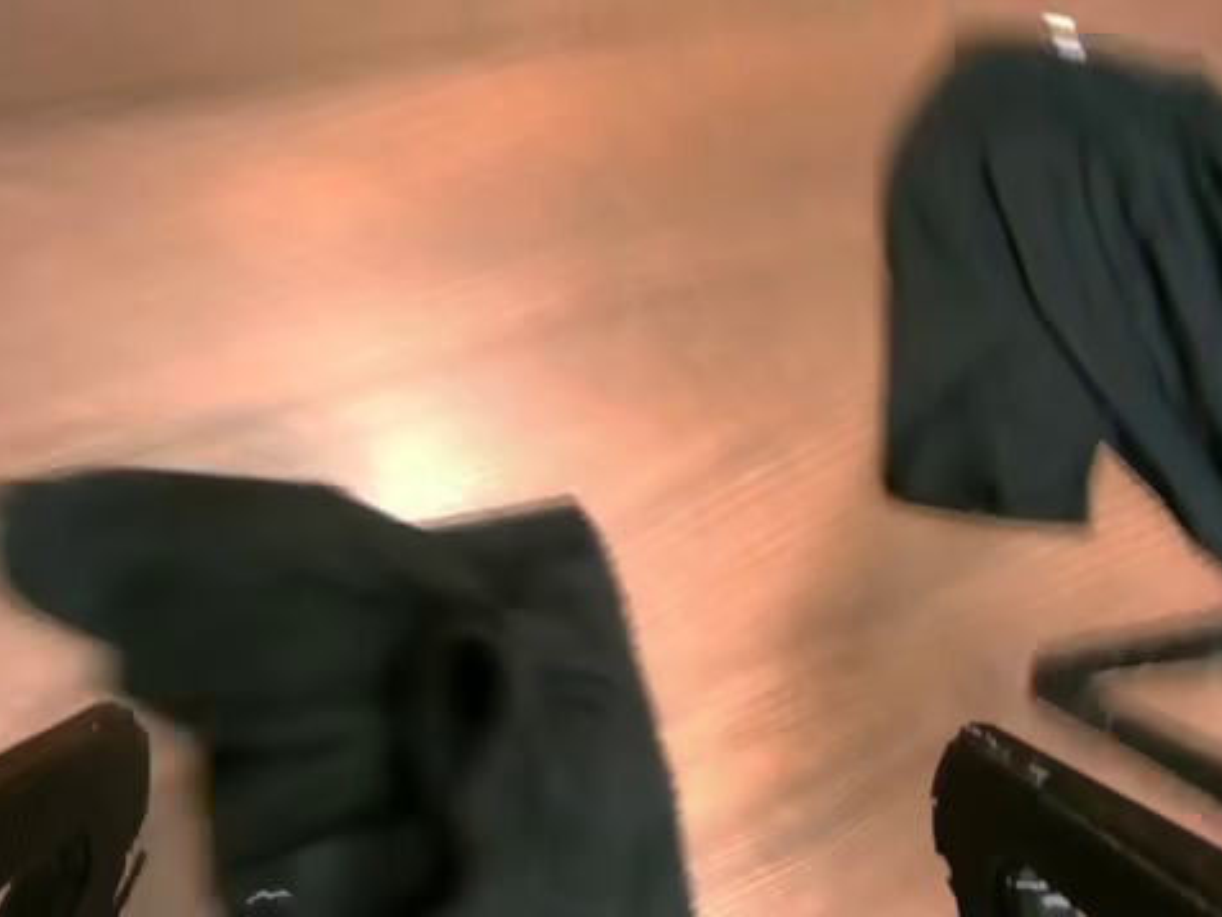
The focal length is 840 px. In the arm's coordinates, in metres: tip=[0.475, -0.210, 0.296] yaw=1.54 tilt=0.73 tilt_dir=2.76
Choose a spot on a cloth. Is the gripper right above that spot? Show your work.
Cloth: pixel (386, 661)
Going straight down, the gripper lands at: (354, 674)
Offset right in the image ≈ 0.013 m
Offset up in the image ≈ 0.004 m
Image right, in the arm's axes = (cos(yaw), sin(yaw)) = (cos(1.54), sin(1.54)) = (0.031, 1.000)
Image up, in the arm's axes = (-sin(yaw), cos(yaw)) = (-1.000, 0.031)
Move = offset right * image right + offset up * image up = 0.013 * (0.031, 1.000) + 0.004 * (-1.000, 0.031) = (-0.004, 0.013) m
New position = tip + move = (0.475, -0.210) + (-0.004, 0.013) = (0.471, -0.197) m
Distance to move = sqrt((-0.004)^2 + 0.013^2) = 0.014 m
Lined up (within 0.02 m)? 0.014 < 0.02, so yes
